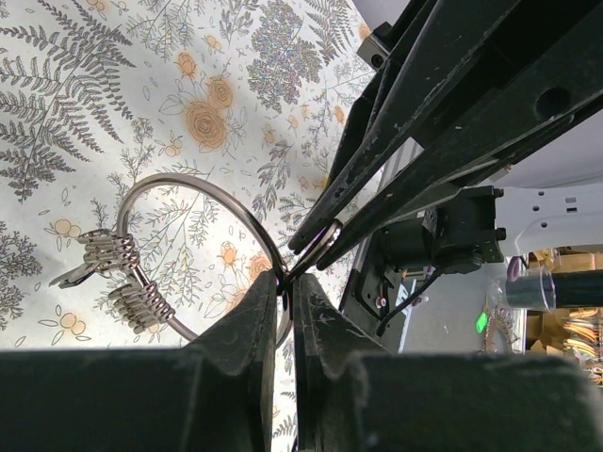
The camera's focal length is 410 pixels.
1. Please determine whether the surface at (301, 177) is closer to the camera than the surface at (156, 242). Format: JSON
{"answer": false}
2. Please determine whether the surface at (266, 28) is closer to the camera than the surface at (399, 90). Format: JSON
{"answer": false}
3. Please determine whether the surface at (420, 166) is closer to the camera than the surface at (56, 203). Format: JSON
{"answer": true}
